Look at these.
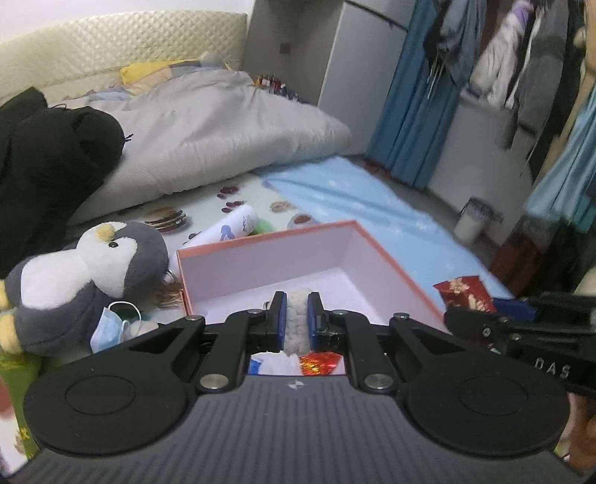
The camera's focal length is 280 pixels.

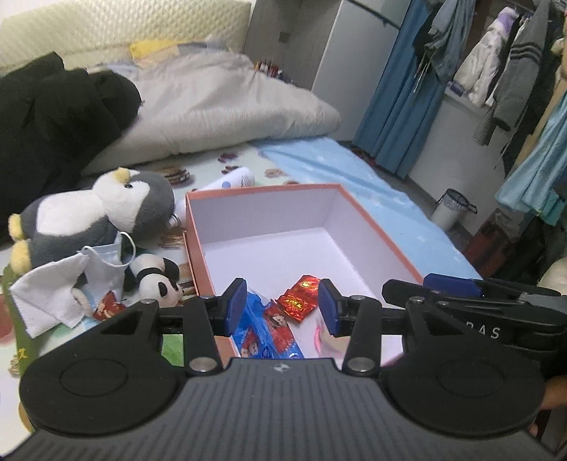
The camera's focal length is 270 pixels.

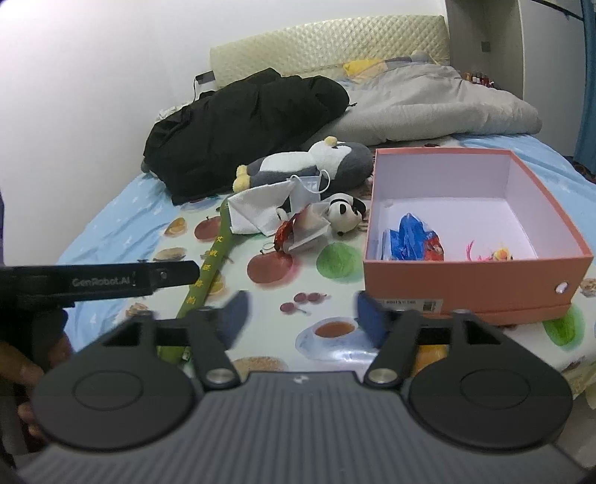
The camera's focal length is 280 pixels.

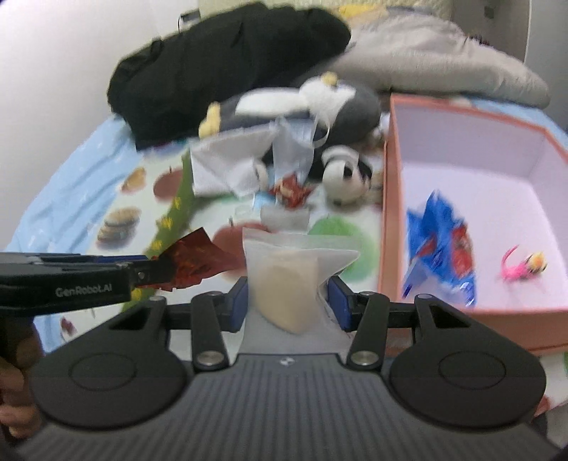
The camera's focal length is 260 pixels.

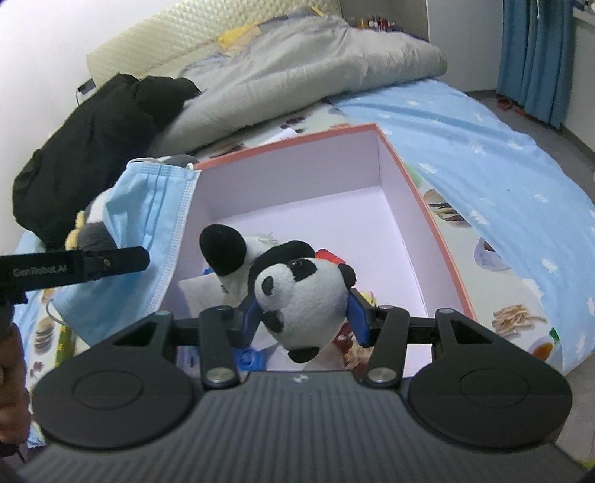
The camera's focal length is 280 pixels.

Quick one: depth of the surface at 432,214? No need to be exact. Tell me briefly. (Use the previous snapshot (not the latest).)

That's 26cm.

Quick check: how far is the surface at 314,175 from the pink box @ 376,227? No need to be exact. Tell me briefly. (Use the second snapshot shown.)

That's roughly 35cm.

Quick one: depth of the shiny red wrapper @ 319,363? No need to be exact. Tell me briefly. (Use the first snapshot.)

Depth: 37cm.

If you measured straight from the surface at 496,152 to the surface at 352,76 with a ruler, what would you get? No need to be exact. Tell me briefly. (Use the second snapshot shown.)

132cm or so.

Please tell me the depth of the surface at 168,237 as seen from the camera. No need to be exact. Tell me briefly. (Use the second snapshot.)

The depth is 48cm.

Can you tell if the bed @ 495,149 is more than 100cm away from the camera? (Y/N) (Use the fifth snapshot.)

N.

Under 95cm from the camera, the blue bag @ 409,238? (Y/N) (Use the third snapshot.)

Y.

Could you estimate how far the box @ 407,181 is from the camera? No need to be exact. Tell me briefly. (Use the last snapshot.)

Maybe 29cm.

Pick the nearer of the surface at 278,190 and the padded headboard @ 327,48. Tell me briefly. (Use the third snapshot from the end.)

Should be the surface at 278,190.

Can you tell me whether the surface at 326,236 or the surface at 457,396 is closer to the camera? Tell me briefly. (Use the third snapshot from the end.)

Pretty sure it's the surface at 457,396.

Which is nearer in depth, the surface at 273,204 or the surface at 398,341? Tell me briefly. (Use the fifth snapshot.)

The closer one is the surface at 398,341.

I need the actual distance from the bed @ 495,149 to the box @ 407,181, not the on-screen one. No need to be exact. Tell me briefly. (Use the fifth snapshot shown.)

roughly 34cm

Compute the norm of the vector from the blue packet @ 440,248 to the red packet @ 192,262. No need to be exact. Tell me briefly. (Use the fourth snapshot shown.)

I'd say 22cm.

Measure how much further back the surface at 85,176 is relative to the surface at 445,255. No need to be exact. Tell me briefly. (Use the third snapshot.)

The surface at 85,176 is 78cm farther back.

